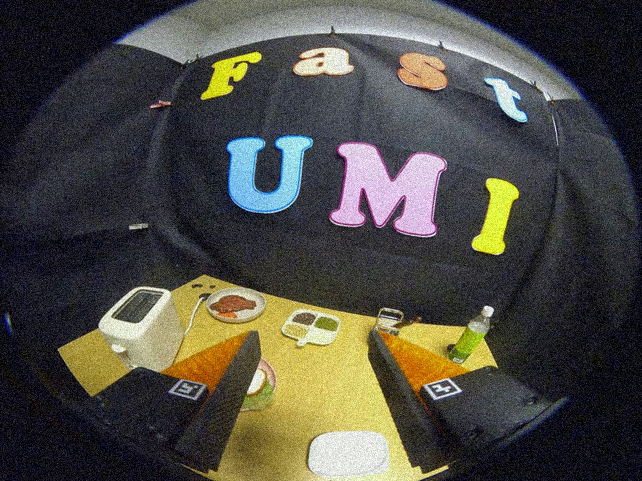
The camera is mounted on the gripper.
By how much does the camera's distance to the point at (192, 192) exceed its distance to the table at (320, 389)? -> 453 millimeters
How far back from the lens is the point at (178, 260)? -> 946 millimeters
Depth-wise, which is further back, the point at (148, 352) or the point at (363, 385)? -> the point at (363, 385)
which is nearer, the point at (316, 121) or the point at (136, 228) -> the point at (316, 121)
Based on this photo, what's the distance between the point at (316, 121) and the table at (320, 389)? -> 872 millimeters
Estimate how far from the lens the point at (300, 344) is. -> 519 millimeters
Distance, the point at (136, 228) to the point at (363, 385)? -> 1177 millimeters
